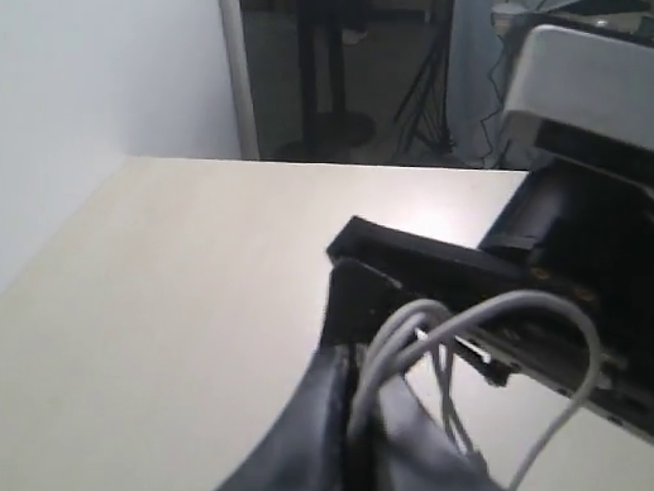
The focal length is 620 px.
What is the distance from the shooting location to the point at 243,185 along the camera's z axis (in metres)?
0.900

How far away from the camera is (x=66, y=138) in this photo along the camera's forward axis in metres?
0.816

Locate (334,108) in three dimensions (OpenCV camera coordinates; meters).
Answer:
(0.034, -0.608, 2.739)

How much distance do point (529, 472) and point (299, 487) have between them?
0.482m

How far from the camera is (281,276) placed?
71.9cm

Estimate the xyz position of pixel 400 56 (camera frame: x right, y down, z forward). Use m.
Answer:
(0.415, -1.070, 3.485)

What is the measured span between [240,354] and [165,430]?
0.338 ft

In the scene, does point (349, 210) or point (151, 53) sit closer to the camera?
point (349, 210)

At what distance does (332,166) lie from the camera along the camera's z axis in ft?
3.076

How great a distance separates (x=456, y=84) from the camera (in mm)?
2288

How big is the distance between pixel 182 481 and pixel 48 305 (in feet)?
0.965

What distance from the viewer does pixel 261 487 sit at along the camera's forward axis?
2.86 inches

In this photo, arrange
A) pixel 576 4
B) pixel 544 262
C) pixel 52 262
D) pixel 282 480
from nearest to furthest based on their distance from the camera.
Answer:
pixel 282 480 → pixel 544 262 → pixel 52 262 → pixel 576 4

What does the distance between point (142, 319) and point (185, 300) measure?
0.049 meters

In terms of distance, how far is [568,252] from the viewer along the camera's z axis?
173 mm

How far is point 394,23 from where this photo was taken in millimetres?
3881

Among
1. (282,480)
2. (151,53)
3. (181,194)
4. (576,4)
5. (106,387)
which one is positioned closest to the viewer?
(282,480)

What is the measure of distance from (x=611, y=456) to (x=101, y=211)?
0.672 metres

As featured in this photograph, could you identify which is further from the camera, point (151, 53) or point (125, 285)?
point (151, 53)

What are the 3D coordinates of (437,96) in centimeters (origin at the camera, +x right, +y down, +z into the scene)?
(44.2, -59.7, 247.4)

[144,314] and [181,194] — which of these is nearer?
[144,314]

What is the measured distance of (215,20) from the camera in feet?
4.303

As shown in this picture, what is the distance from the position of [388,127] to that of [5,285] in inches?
87.19
